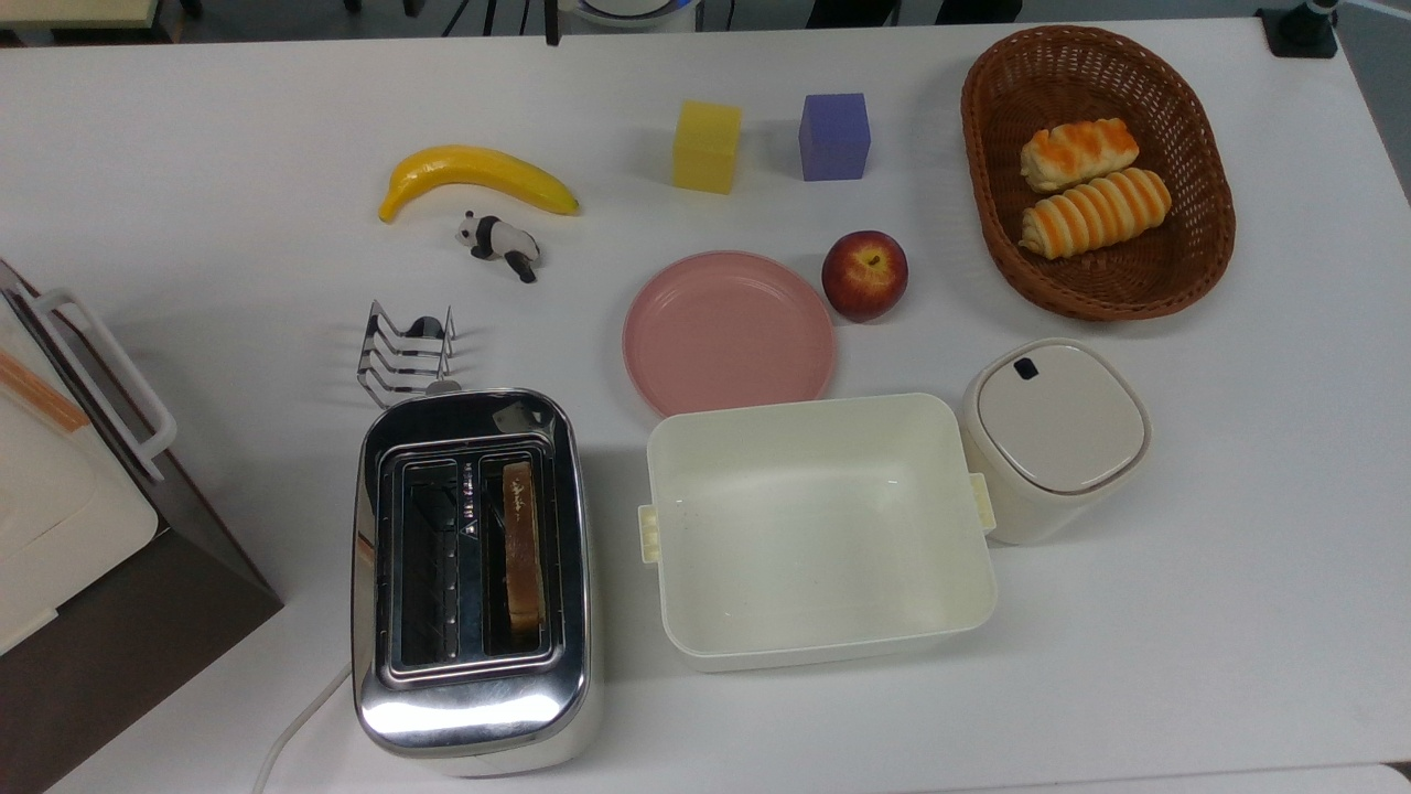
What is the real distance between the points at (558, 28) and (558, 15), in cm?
0.9
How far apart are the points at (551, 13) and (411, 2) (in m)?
0.092
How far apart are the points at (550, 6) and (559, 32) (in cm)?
2.2
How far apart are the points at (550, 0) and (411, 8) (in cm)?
9.6
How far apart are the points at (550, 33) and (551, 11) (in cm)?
1.6
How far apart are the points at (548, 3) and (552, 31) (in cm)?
2.0
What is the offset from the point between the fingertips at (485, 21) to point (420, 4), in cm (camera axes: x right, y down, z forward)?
-4.2, -1.1, 0.0
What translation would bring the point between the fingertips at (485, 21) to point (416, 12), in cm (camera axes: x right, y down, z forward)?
-4.4, -0.4, -0.3
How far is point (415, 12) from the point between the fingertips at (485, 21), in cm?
4.4
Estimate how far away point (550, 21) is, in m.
0.612
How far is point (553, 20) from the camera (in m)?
0.610
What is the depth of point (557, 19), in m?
0.614
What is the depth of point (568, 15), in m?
0.615
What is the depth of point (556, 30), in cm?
61.9
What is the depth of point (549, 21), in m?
0.612
